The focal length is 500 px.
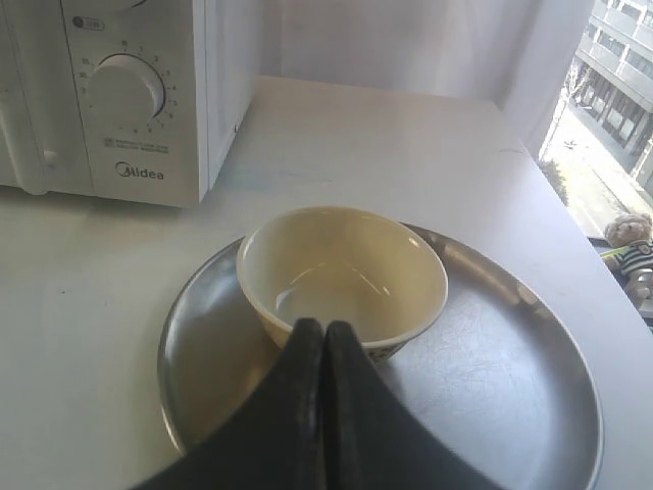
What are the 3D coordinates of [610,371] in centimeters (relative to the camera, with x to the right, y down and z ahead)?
(19.5, 10.0, 34.7)

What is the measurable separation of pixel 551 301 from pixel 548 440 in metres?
0.135

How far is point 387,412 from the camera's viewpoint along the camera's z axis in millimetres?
80

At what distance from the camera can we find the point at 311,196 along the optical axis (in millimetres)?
484

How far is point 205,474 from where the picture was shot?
0.198 ft

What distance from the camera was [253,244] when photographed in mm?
333

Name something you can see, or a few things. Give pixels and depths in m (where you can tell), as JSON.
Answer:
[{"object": "tray", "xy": [490, 378], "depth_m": 0.325}, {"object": "small plush toy", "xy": [630, 245]}]

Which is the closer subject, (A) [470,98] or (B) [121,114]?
(B) [121,114]

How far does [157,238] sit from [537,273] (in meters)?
0.316

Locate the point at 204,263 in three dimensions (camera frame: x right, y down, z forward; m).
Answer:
(-0.088, 0.028, 0.366)

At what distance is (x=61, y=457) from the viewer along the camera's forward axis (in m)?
0.258

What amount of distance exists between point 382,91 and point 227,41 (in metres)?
0.358

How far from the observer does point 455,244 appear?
1.359 feet

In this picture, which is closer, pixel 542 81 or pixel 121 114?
pixel 121 114

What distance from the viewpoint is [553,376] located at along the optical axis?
0.328 m

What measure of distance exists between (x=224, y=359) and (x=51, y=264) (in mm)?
157

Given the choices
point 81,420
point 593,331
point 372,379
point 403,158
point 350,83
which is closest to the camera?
point 372,379

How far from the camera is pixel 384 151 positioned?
22.88 inches
